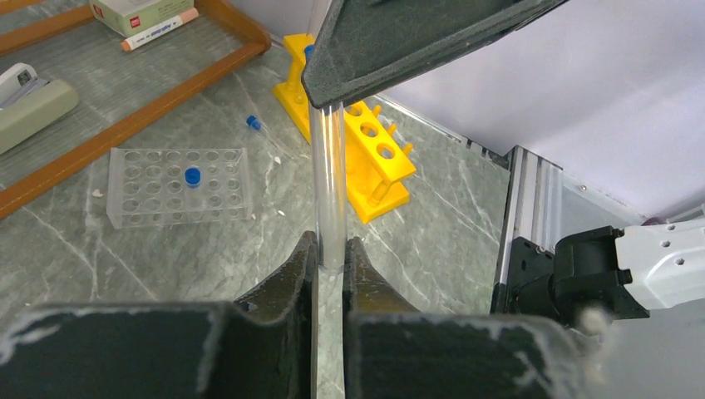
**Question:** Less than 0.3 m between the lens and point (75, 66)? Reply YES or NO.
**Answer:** NO

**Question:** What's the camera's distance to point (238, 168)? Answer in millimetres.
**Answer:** 391 mm

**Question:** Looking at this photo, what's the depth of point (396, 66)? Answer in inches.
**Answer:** 4.5 in

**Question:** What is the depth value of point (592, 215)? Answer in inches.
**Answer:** 23.1 in

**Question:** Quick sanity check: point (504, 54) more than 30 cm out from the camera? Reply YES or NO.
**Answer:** YES

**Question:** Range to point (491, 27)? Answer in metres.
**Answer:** 0.107 m

